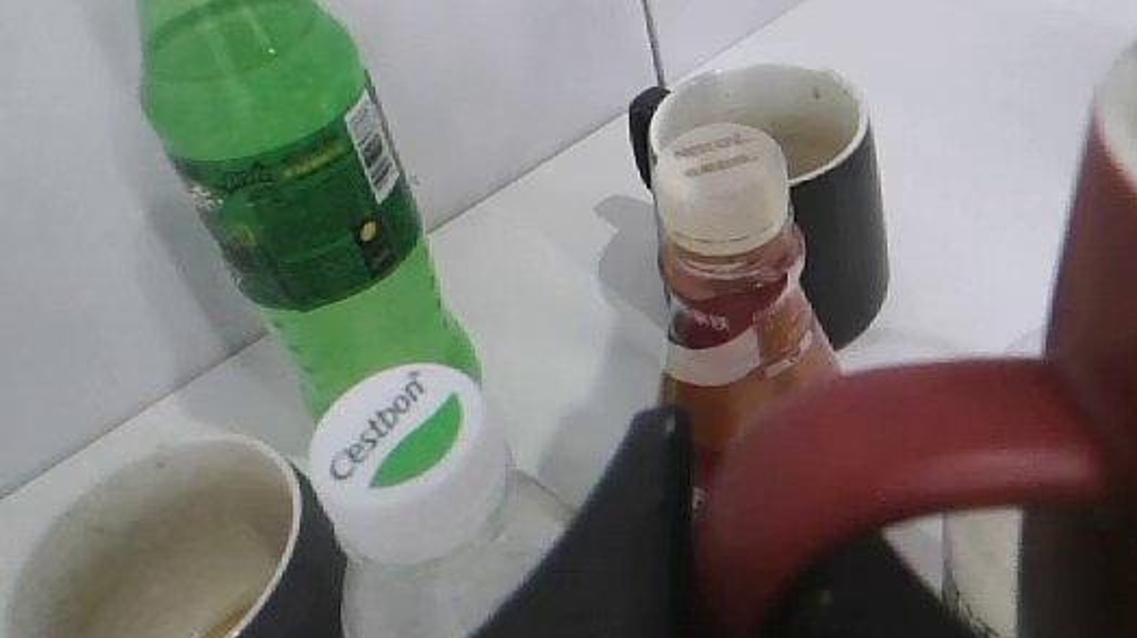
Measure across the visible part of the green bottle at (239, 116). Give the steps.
Real size ≈ 5.8 cm
Edges: (168, 152), (358, 57)
Apparent size = sqrt((358 - 168)^2 + (152 - 57)^2) = 212 px
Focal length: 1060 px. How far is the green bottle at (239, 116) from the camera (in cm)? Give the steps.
Distance from the camera = focal length * real size / apparent size = 1060 * 5.8 / 212 = 29.0 cm
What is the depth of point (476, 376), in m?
0.421
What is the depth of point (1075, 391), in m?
0.079
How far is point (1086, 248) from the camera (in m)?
0.078
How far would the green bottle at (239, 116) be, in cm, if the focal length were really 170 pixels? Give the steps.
Distance from the camera = focal length * real size / apparent size = 170 * 5.8 / 212 = 4.7 cm
